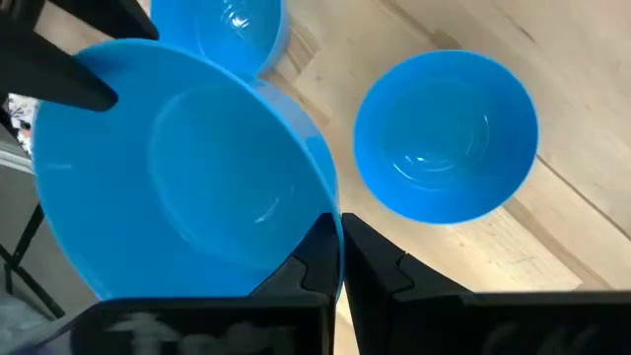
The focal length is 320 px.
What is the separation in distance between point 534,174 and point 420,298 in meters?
0.245

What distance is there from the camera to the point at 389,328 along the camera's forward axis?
64 mm

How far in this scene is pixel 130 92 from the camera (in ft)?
0.410

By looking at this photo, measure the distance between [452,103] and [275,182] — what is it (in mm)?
179

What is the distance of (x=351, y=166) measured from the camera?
28.7cm

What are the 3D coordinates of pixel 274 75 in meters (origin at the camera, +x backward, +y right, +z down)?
(-0.293, -0.036, -0.092)

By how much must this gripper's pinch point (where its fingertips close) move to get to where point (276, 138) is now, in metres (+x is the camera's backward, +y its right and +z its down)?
(-0.022, -0.026, -0.034)

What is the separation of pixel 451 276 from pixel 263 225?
206 millimetres

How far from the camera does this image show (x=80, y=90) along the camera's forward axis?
0.110 meters

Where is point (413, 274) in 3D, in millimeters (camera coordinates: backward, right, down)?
(-67, 21, 20)

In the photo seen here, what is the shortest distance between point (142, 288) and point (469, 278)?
9.95 inches

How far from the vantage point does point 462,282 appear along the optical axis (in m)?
0.278

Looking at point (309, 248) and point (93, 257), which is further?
point (93, 257)

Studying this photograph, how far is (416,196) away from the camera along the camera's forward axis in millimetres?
263

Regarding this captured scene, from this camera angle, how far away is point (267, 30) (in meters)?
0.282

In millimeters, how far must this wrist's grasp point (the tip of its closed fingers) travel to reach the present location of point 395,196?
153

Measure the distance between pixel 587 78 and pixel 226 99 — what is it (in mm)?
251

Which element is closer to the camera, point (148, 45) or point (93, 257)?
point (148, 45)

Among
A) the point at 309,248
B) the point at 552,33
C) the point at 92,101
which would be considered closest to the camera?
the point at 309,248

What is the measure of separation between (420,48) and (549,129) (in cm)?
11.4

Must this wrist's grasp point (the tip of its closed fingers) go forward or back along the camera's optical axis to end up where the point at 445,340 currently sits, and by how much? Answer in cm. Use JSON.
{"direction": "back", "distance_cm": 6.6}

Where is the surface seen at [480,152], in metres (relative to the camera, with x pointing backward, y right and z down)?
(-0.253, 0.131, -0.020)

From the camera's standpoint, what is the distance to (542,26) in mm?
227

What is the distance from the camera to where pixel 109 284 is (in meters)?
0.133

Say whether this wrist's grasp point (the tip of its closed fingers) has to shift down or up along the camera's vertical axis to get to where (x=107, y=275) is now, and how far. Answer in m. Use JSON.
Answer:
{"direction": "down", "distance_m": 0.023}

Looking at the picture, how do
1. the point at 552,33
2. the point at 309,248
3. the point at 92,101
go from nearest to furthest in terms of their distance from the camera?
the point at 309,248 → the point at 92,101 → the point at 552,33

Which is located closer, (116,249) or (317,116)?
(116,249)
